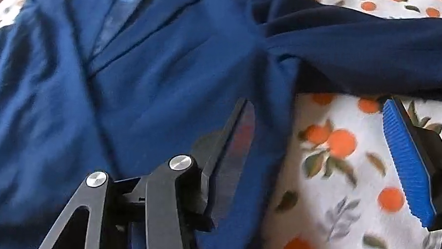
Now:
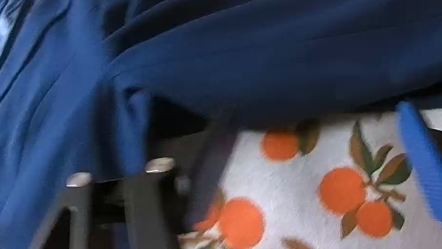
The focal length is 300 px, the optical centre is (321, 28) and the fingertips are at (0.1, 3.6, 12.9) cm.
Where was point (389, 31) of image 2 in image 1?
[437, 53]
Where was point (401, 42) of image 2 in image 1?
out of view
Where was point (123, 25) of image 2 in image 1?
[270, 19]
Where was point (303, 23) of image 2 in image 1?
[390, 40]
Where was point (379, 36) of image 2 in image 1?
[432, 54]
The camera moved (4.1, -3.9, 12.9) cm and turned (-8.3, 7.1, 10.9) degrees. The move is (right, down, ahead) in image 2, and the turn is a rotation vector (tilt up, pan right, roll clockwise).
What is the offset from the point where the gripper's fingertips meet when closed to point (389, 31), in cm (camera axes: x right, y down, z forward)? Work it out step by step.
Match in image 1: (437, 53)
Lens distortion: small
Corrected for the turn = (437, 53) rotated by (8.3, -7.1, -10.9) degrees = (395, -9)
Disparity in y = -9 − 31 = -40 px
Pixels from centre = -9 − 28 = -37 px
Depth = (focal length × move down − pixels from centre × move ahead) / disparity = (300 × (-3.9) − (-37) × 12.9) / (-40) = (-1170 − (-477.3)) / (-40) = -692.7 / (-40) = 17.3 cm
Right of the camera = (x − centre x) × depth / focal length = (389 − 321) × 17.3 / 300 = 3.9 cm
Down from the camera = (y − centre y) × depth / focal length = (31 − 28) × 17.3 / 300 = 0.2 cm
From the fingertips = (right, down, depth) − fingertips = (3.9, 0.2, 17.3) − (0.1, 3.6, 12.9) = (3.8, -3.4, 4.4) cm
Between the fingers? no
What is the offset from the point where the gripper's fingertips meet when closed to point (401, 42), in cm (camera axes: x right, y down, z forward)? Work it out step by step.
Match in image 1: out of view, so can't triangulate
Depth by eye ≈ 16.9 cm
Right of the camera ≈ 4.7 cm
Down from the camera ≈ 0.8 cm
From the fingertips = (right, down, depth) − fingertips = (4.7, 0.8, 16.9) − (0.1, 3.6, 12.9) = (4.6, -2.8, 4.0) cm
Between the fingers? no
